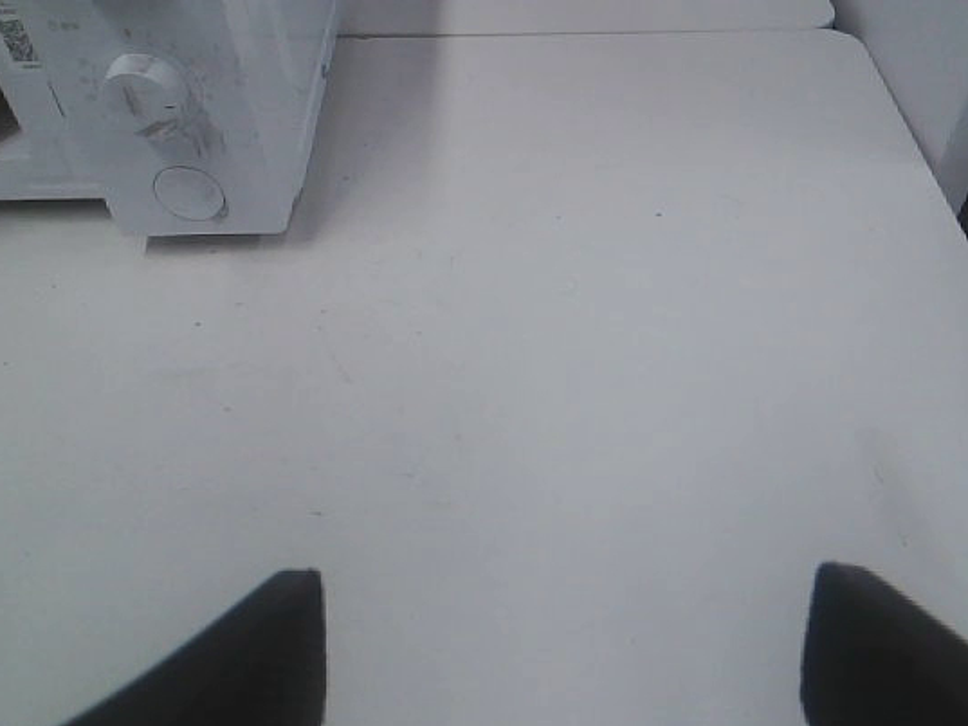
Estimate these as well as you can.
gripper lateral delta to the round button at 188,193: 0.194 metres left
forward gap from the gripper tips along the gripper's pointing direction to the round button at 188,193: 0.399 metres
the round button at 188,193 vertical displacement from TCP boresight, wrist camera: 0.001 metres up
